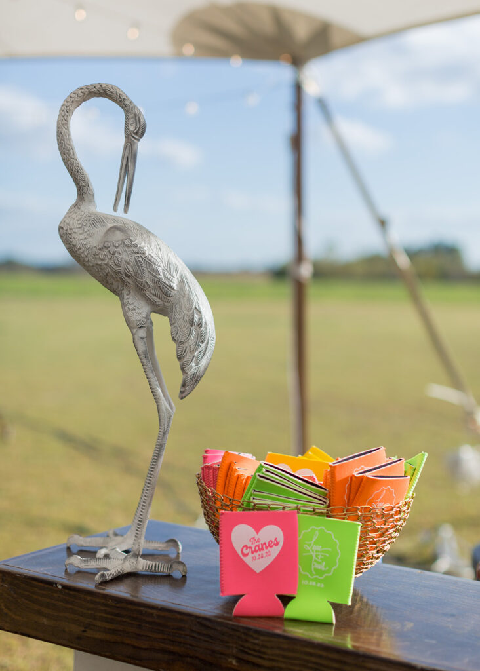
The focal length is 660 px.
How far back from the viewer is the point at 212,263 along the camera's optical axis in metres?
10.9

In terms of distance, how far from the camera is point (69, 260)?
9469 mm

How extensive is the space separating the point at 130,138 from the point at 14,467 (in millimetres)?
4439

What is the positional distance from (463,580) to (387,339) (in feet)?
36.7

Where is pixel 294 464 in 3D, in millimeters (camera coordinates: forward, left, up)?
(964, -79, -190)

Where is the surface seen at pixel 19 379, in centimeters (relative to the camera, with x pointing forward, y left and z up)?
(863, 290, -57)

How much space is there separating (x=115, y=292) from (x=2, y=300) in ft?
37.4

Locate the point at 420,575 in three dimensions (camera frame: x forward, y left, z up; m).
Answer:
(0.96, -0.26, -0.35)

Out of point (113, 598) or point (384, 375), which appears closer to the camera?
point (113, 598)

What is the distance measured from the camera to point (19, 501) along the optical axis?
12.7 ft

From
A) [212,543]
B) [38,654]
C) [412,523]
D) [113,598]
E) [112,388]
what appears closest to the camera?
[113,598]

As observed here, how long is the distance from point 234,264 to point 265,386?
3.02 m

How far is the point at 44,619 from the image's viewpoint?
881 millimetres

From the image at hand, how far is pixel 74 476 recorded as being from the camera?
4.72m

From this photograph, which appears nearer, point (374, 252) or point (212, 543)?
point (212, 543)

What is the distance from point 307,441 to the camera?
2191mm

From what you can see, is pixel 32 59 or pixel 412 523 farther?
pixel 412 523

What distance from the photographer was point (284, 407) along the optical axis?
319 inches

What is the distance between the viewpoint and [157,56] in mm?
1997

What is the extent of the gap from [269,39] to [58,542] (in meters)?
2.41

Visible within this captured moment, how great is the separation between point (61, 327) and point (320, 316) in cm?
501

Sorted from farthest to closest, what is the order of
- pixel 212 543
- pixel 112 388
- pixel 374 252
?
pixel 374 252 → pixel 112 388 → pixel 212 543

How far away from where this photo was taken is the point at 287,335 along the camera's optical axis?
11.8 metres
